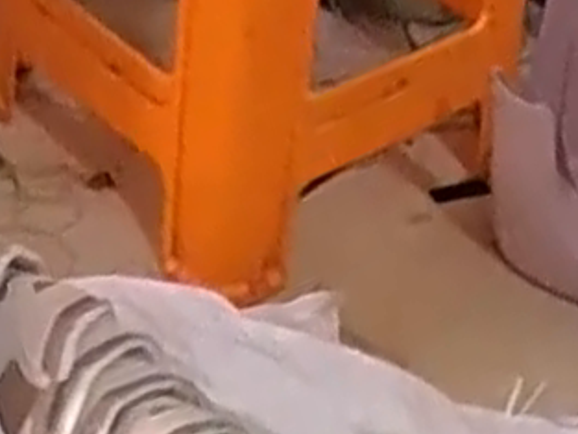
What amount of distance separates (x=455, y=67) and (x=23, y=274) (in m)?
0.482

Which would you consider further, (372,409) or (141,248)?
(141,248)

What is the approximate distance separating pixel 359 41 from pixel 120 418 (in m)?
0.699

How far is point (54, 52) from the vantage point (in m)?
1.130

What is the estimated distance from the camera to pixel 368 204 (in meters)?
1.119

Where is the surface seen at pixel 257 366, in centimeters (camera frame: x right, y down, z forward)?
(-1.9, 8.9, 80.6)

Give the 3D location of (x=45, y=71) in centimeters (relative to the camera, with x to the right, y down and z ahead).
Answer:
(-20.6, -12.3, 113.4)

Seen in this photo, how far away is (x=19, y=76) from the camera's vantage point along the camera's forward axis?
3.788ft

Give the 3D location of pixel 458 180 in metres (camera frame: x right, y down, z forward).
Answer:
(0.146, -0.032, 1.148)

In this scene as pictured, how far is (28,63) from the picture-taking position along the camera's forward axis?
1148 mm

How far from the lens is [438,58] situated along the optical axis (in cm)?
104.7

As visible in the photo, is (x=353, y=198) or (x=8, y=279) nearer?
(x=8, y=279)

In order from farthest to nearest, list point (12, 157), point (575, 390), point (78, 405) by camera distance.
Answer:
point (12, 157) → point (575, 390) → point (78, 405)

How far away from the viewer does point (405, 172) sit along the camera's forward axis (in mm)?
1136

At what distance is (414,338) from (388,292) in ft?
0.167

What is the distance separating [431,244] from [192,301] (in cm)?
34.4

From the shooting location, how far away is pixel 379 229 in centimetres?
111.3

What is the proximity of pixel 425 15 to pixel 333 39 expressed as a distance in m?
0.103

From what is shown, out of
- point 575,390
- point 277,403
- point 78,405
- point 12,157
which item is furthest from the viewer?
point 12,157

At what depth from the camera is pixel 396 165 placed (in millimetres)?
1138

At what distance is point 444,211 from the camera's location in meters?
1.132

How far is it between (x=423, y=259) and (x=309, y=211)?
0.102 m
